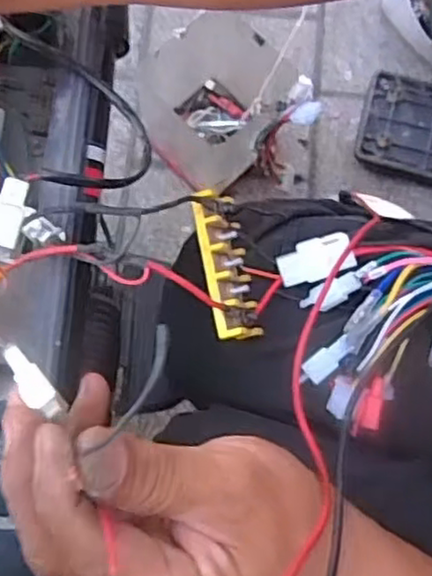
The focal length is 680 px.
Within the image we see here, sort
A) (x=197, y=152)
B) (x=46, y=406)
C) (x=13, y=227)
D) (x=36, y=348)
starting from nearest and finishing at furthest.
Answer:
(x=46, y=406), (x=13, y=227), (x=36, y=348), (x=197, y=152)

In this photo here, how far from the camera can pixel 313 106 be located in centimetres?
71.1

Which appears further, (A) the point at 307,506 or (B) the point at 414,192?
(B) the point at 414,192

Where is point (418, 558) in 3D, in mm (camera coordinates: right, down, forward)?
(91, 121, 321)

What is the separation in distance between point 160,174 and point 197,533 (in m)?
0.64

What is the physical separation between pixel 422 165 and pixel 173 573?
0.71 metres

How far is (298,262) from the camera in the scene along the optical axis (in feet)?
1.24

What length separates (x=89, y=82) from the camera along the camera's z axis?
32.3 centimetres

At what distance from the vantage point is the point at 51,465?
22.7 centimetres

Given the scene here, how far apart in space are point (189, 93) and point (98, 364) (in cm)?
43.2

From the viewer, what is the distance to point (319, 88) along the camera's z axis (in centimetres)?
88.7

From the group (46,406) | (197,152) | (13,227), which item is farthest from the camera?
(197,152)

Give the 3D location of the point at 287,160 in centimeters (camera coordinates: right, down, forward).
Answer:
(9.2, -16.5, 86.8)

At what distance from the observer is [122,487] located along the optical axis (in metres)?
0.24

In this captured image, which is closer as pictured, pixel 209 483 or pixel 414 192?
pixel 209 483

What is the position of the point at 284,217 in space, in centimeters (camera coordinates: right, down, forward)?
(4.3, -4.5, 42.6)

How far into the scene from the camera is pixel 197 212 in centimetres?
36.2

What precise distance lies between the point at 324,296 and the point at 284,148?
1.739 ft

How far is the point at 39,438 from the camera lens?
23.1 centimetres

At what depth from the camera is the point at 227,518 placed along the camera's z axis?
0.26m

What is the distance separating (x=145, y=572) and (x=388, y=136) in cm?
71.6

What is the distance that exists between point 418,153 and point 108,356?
0.50 metres
